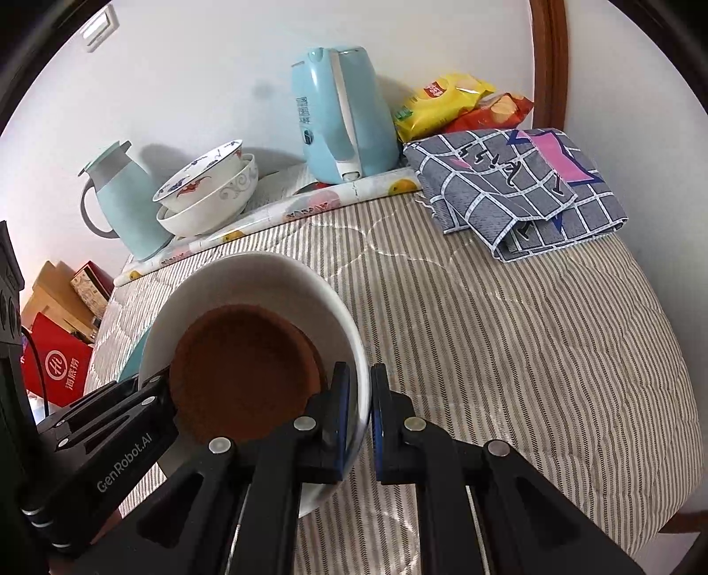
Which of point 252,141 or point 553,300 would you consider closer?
point 553,300

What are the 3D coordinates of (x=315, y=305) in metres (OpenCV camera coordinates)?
(-0.020, 0.002, 0.120)

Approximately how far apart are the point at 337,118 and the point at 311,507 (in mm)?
320

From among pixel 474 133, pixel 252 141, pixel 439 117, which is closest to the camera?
pixel 474 133

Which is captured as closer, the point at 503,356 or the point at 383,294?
the point at 503,356

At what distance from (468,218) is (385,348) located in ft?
0.48

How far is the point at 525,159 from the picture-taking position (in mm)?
264

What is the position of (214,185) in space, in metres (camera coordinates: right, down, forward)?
(-0.211, -0.168, 0.332)

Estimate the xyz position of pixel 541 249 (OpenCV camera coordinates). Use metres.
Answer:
(0.203, -0.058, 0.252)

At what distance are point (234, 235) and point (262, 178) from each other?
0.623ft

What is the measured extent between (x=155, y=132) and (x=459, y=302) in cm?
61.0

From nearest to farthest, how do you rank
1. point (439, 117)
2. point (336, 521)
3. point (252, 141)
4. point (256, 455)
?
1. point (256, 455)
2. point (336, 521)
3. point (439, 117)
4. point (252, 141)

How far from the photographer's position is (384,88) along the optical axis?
0.38 m

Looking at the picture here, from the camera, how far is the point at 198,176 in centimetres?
30.1

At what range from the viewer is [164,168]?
1.352 feet

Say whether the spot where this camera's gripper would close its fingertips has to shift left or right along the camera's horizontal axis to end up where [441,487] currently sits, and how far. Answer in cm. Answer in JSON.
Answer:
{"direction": "right", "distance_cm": 1.8}

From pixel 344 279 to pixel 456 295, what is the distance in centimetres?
11.5

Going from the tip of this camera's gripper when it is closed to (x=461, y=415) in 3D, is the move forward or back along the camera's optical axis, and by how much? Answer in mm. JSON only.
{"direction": "forward", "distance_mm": 59}

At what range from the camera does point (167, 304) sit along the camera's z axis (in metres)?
0.12

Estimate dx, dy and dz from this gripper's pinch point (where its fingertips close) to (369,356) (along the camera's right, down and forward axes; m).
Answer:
(0.008, 0.011, 0.105)

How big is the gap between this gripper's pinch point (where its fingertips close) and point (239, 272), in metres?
0.08

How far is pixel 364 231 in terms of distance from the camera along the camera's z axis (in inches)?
12.66

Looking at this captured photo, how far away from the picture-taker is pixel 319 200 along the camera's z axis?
33.8cm

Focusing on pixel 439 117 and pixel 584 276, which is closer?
pixel 584 276

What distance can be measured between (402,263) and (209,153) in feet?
1.41

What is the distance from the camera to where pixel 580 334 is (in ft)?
0.64

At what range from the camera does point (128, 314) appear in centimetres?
35.1
